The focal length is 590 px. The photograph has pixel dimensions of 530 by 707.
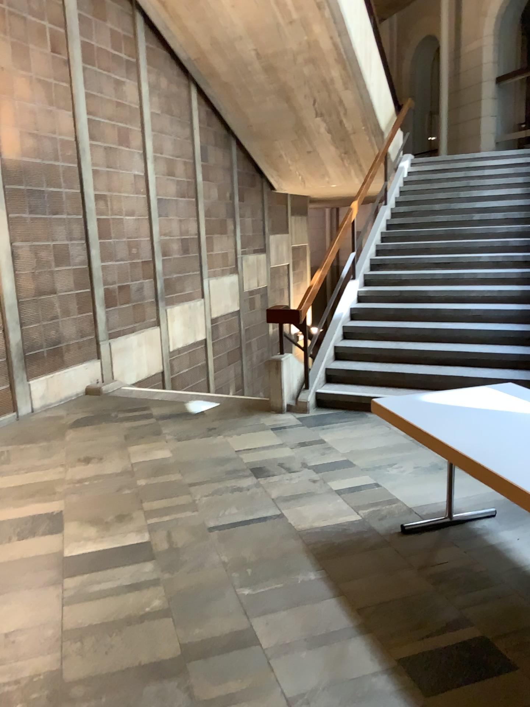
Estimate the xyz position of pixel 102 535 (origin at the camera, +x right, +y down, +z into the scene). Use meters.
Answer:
(-0.88, 1.04, 3.20)

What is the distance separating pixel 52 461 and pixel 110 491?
793mm

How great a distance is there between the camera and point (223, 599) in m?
2.61

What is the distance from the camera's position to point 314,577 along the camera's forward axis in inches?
108

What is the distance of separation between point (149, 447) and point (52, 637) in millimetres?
2100

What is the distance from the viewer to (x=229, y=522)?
3.30m

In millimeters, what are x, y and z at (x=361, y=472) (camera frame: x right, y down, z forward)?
(653, 844, 3908)

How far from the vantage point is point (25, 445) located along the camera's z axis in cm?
464

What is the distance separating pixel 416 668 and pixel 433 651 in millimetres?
118

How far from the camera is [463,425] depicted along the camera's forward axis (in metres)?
2.61

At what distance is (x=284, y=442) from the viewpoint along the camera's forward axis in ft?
14.8

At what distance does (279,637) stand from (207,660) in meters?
0.30

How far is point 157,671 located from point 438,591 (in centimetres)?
126

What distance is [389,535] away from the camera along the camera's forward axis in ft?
10.1

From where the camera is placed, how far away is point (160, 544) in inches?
122

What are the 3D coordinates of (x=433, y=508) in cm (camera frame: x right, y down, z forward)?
(98, 94, 338)

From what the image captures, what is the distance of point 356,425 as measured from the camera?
191 inches
